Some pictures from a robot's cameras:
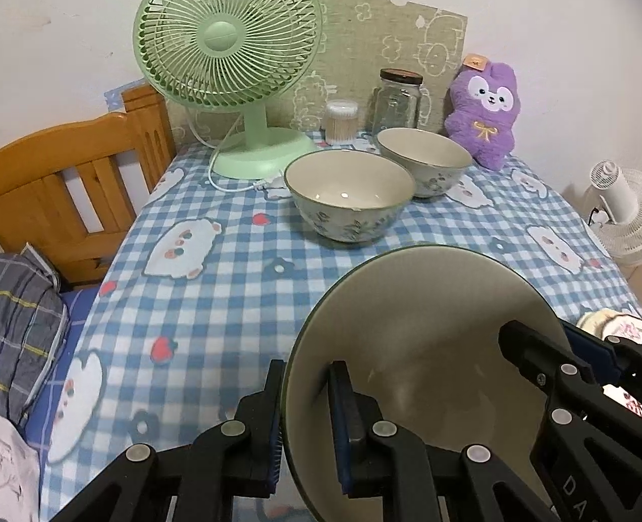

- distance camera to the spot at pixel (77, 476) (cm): 13.1
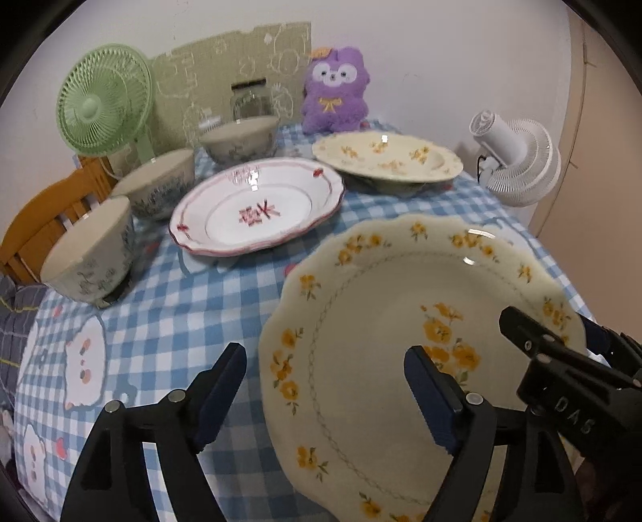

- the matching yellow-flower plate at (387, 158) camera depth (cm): 32.8
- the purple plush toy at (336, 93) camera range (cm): 37.6
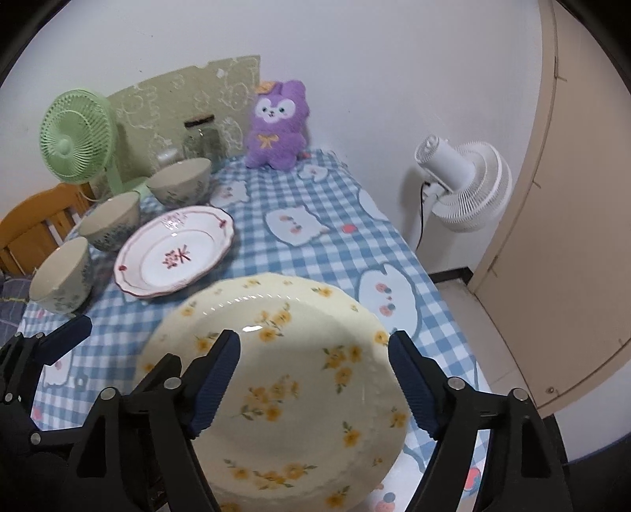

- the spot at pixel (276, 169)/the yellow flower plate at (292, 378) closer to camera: yellow flower plate at (292, 378)
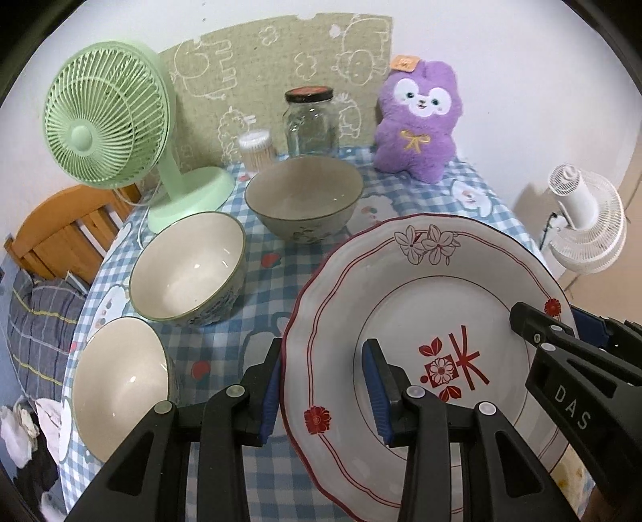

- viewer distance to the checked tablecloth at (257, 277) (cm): 26.2
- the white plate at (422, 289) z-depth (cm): 14.1
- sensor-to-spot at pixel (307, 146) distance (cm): 32.9
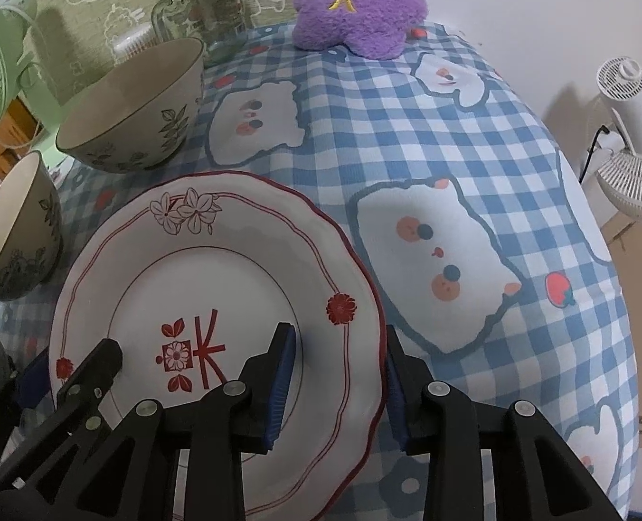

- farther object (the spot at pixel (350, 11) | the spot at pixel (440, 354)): spot at pixel (350, 11)
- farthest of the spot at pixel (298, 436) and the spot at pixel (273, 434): spot at pixel (298, 436)
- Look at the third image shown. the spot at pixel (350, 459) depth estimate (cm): 12.0
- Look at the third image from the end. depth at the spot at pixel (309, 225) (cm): 34.7
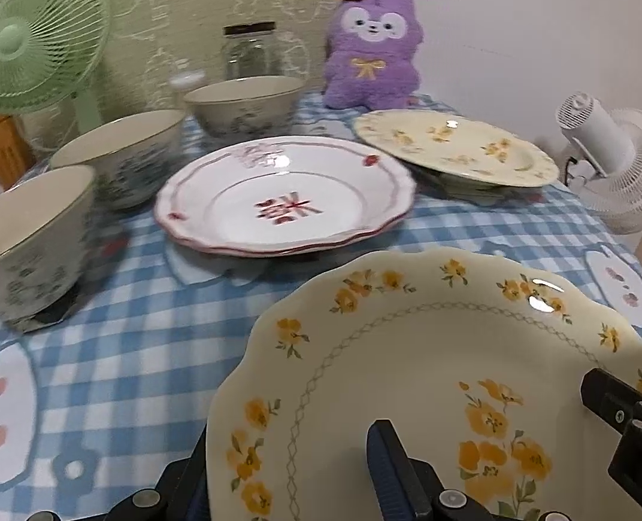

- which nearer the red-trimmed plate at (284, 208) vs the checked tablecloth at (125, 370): checked tablecloth
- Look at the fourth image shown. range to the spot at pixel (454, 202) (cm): 31.9
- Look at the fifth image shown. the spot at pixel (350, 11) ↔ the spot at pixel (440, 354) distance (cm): 28.0
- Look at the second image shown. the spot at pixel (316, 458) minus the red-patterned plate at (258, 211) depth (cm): -16.2
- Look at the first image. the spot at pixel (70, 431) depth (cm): 15.5
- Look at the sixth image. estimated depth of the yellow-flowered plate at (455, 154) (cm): 36.8
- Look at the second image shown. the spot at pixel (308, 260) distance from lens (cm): 15.0
